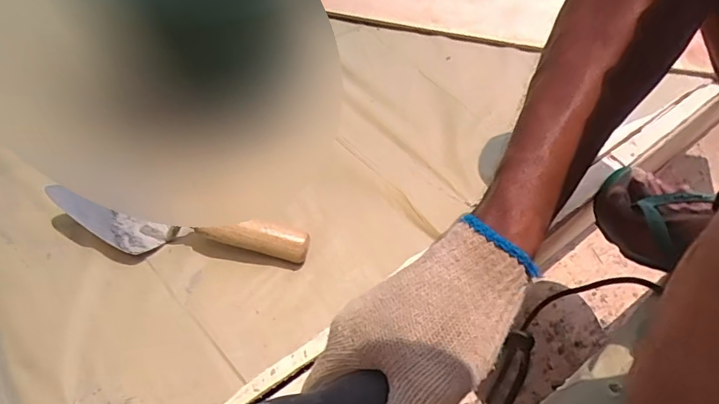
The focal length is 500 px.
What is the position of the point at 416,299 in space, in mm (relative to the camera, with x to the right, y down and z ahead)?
(31, 52, 266)

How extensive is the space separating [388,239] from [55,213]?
361 mm

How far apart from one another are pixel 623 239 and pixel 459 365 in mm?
433

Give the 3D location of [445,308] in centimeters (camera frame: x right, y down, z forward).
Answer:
(4.5, 5.5, 25.8)

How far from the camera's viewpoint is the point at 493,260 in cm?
26.3

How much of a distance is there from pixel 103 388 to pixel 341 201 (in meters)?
0.300

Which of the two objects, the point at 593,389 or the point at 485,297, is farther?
the point at 593,389

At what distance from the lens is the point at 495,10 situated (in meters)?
0.805

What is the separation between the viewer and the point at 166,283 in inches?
19.86

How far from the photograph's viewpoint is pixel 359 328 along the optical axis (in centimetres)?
27.2

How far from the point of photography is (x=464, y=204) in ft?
1.910

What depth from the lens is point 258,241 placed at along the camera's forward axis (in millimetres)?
503

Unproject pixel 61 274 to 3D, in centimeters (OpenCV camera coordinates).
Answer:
(-29.7, 7.2, 49.6)

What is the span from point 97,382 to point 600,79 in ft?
1.510

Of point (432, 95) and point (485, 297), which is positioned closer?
point (485, 297)

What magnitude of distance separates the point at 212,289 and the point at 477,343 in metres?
0.327

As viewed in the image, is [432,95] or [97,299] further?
[432,95]

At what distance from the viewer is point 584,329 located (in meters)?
0.749

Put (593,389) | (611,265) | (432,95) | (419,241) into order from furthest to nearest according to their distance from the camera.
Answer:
(611,265) > (432,95) > (419,241) > (593,389)

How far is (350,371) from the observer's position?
274 mm

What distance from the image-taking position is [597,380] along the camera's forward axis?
1.563ft

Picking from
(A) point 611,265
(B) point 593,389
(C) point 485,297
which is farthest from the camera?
(A) point 611,265

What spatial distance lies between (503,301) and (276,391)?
0.277 metres
